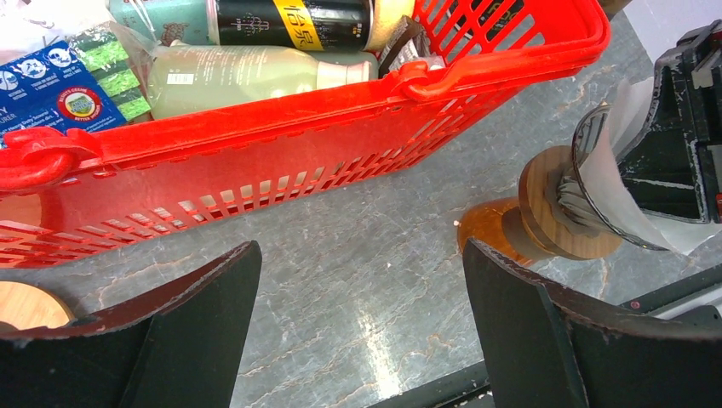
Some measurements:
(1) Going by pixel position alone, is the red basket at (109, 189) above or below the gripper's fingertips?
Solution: Above.
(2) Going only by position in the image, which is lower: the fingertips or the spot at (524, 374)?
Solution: The spot at (524, 374).
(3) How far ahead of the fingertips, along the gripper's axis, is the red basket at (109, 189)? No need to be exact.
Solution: 5 centimetres.
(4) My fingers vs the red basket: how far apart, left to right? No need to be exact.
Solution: 13 centimetres left.
